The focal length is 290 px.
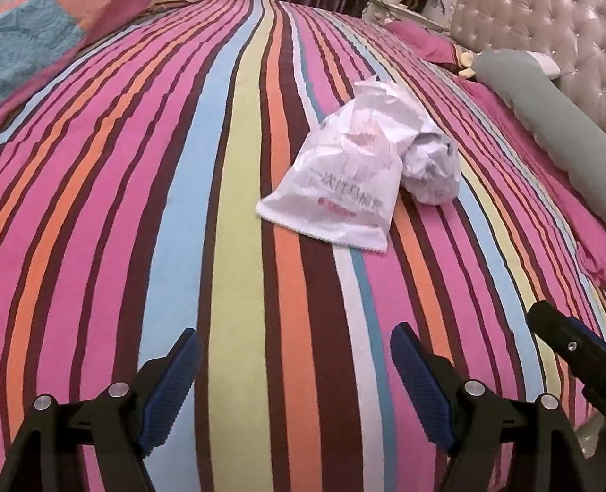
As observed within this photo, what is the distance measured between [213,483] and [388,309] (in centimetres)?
14.5

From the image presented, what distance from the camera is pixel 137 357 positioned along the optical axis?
12.5cm

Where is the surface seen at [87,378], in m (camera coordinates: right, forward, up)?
(-0.113, 0.109, -0.068)

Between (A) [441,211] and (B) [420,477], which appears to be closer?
(B) [420,477]

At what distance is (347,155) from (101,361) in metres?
0.193

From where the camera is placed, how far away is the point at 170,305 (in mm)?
145

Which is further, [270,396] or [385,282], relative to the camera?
[385,282]

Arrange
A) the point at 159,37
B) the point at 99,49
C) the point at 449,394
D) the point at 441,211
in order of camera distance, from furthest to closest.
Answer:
the point at 159,37 → the point at 99,49 → the point at 441,211 → the point at 449,394

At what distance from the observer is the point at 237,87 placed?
30.0 centimetres

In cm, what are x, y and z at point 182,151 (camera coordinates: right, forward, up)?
(-9.9, 21.6, 7.9)

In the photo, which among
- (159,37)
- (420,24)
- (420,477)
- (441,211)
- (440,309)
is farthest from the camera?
(420,24)

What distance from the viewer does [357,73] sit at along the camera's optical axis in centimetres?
42.7

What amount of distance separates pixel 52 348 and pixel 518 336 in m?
0.339

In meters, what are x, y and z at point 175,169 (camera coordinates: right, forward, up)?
(-0.097, 0.204, 0.060)

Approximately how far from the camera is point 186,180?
0.199 metres

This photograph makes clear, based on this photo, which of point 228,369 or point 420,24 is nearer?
point 228,369

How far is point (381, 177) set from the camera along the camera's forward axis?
0.193m

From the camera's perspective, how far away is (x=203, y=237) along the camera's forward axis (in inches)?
6.89

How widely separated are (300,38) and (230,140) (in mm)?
445

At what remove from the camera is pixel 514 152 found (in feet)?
1.564

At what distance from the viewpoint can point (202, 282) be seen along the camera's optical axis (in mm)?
158

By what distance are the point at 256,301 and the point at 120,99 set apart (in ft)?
0.918
